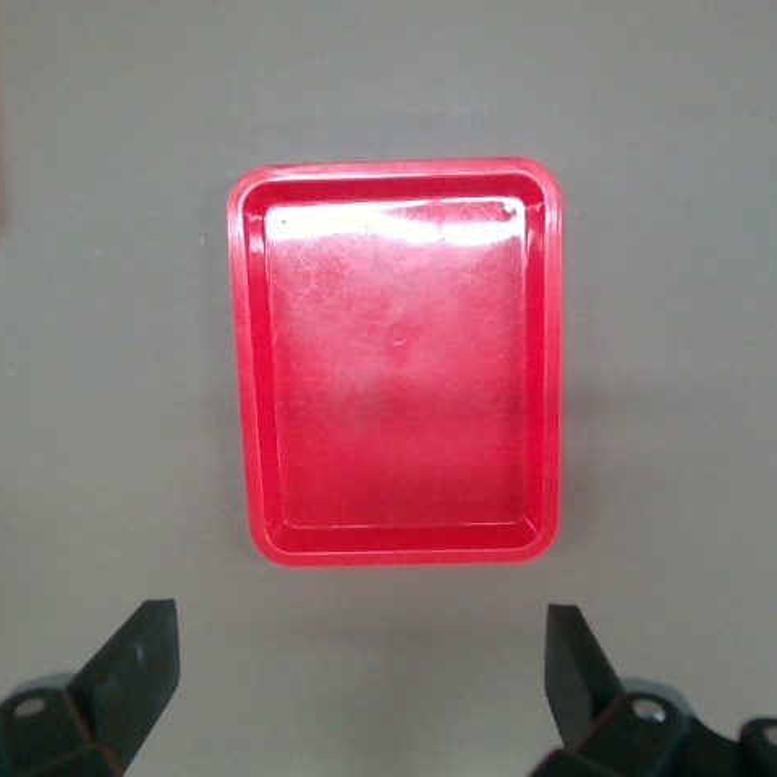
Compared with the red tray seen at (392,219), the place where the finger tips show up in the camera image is lower.
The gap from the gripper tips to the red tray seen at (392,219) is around 41.0 centimetres.
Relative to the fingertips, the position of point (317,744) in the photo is lower.
